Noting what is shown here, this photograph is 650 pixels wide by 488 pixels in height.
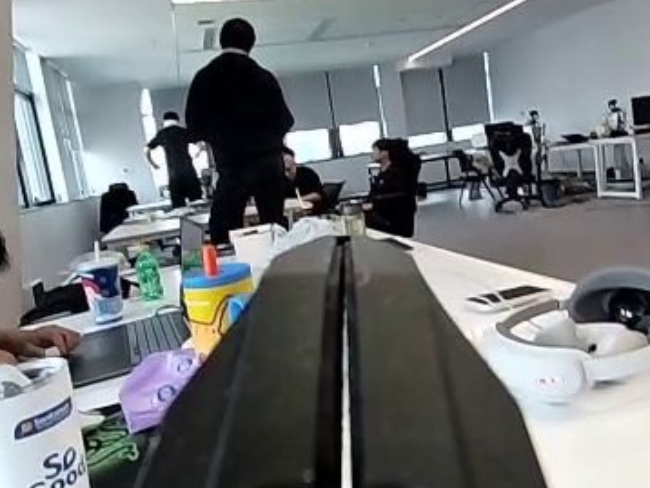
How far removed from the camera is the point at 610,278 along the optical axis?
2.437 ft

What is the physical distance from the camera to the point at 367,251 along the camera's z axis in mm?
88

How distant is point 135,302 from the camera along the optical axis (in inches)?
57.60

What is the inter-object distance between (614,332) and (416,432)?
731mm

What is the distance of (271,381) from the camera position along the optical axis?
0.065 m

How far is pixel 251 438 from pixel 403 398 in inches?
0.66

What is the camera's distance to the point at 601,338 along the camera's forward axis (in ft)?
2.240

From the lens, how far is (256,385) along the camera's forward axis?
0.065 meters

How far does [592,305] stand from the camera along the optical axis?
76.3cm

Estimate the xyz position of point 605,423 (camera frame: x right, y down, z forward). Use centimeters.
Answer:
(29.1, 18.6, 57.7)

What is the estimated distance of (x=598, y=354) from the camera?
2.086 ft

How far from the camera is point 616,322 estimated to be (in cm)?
75.7

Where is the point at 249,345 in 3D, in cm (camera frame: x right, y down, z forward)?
(-1.0, 1.3, 7.1)

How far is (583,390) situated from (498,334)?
110 mm

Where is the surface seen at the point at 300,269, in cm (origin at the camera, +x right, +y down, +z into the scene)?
(-0.4, 0.4, 8.5)
